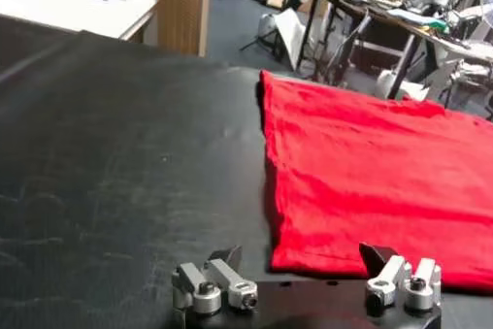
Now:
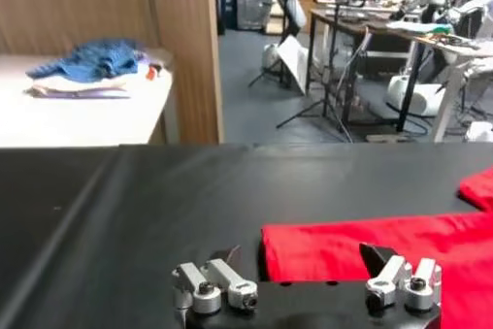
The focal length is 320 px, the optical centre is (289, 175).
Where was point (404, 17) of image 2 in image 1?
[405, 10]
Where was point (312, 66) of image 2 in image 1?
[307, 45]
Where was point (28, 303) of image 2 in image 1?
out of view
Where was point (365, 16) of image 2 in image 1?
[368, 1]
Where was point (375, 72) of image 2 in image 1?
[367, 64]
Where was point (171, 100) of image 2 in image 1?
[153, 23]
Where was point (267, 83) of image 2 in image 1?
[258, 52]
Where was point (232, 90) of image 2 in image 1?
[221, 51]
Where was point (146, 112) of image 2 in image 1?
[121, 16]
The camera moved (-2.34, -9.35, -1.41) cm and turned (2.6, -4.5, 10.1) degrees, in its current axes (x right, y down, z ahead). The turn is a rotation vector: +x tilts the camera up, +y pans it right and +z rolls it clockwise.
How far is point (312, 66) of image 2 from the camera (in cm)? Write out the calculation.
In image 1: (307, 45)
Lens distortion: small
Corrected for the turn = (307, 45) rotated by (-2.6, 4.5, -10.1) degrees = (310, 58)
Shift in y = 58 − 66 = -8 px, too small to triangulate
Depth ≈ 326.4 cm
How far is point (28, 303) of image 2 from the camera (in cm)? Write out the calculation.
In image 1: out of view, so can't triangulate
Depth ≈ 29.6 cm
